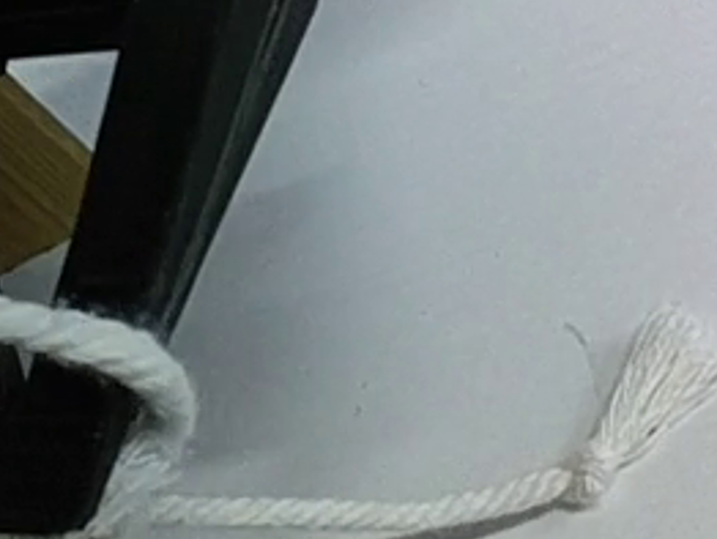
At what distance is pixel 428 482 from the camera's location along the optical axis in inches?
6.94

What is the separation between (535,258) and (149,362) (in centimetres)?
11.6

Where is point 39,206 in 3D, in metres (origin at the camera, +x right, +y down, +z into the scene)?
(-0.081, -0.015, 0.229)

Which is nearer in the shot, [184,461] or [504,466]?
[504,466]

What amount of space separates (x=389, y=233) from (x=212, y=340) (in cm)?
4.7

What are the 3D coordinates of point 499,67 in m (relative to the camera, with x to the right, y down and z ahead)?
(0.034, -0.047, 0.218)

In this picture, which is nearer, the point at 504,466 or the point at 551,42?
the point at 504,466

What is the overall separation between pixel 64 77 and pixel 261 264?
11.4cm

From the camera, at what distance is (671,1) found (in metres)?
0.205

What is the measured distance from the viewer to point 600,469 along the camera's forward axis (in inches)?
6.47

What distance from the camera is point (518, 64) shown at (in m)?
0.216

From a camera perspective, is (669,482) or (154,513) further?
(154,513)

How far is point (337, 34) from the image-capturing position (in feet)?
0.808

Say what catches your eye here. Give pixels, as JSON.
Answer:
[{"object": "white tasselled cord", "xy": [379, 507]}]

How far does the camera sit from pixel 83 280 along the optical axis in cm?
8.9

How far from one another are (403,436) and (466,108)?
7.9 cm

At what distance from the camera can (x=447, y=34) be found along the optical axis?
0.752ft

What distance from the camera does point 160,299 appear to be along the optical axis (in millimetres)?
90
